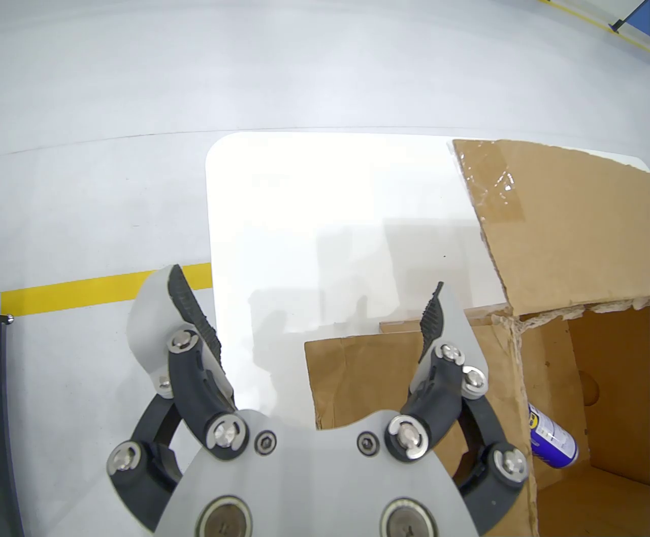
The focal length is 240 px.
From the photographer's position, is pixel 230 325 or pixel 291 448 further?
pixel 230 325

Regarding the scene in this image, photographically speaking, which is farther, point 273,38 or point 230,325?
point 273,38

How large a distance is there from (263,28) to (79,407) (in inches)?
73.15

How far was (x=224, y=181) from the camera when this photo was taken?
0.282 m

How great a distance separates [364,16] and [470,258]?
186.8 centimetres

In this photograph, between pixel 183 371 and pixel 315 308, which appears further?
pixel 315 308

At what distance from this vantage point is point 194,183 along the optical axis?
94.6 centimetres

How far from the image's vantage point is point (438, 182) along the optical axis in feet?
1.120

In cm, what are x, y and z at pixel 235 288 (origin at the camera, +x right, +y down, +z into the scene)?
(-8.3, 1.6, 25.7)

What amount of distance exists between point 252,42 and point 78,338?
59.78 inches

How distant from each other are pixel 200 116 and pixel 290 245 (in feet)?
3.551

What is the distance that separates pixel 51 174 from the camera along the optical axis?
0.853 meters

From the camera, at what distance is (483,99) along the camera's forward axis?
1341mm

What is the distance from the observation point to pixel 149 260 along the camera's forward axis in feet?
2.835

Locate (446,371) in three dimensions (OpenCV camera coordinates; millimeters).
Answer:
(45, 33, 81)

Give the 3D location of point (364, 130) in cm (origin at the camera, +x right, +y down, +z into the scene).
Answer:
(23.7, -67.1, 112.9)

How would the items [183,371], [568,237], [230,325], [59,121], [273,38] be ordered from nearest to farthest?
[183,371] < [568,237] < [230,325] < [59,121] < [273,38]

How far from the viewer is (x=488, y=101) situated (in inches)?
53.05

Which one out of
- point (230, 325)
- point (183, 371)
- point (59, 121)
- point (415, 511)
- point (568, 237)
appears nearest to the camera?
point (415, 511)

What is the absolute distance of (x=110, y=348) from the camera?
2.562 ft

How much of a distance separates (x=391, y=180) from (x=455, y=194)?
0.100 m

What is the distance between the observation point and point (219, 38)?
45.07 inches

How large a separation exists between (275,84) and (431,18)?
1327mm
